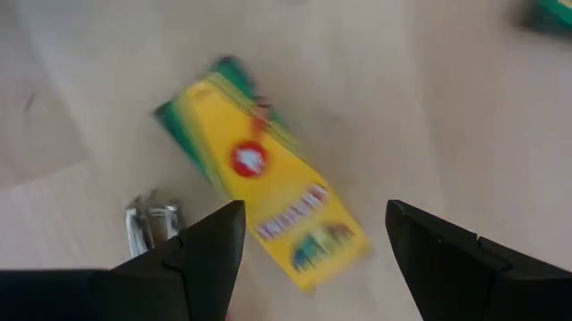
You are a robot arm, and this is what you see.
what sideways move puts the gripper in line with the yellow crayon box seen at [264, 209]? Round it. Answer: 2 centimetres left.
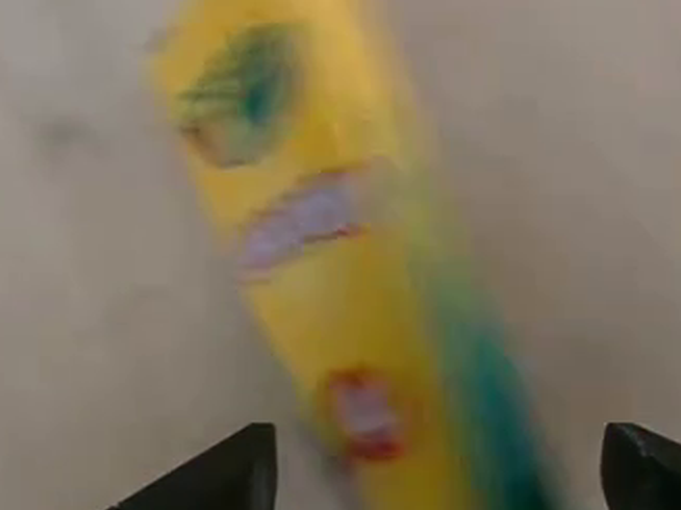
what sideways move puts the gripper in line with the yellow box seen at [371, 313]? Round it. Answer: 1 centimetre left.
